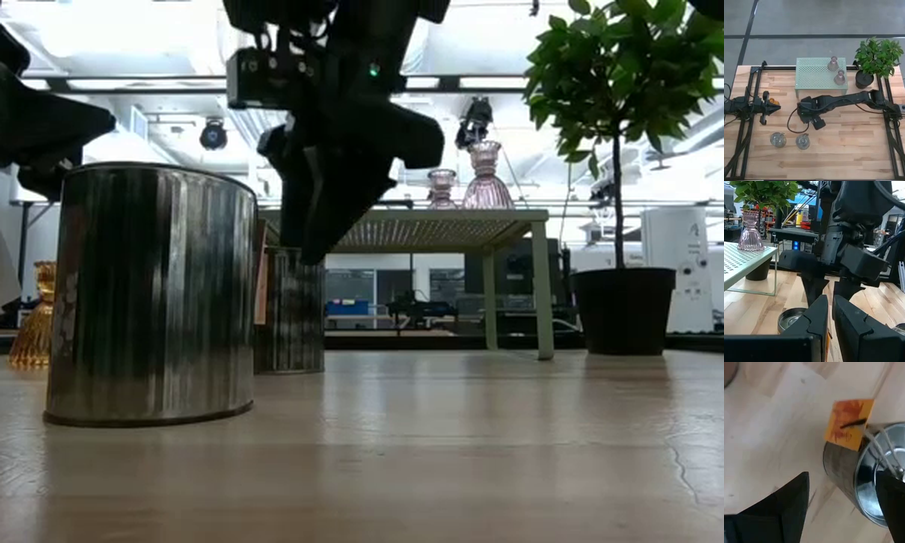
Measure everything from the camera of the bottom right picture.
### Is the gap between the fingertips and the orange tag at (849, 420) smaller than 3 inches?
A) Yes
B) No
A

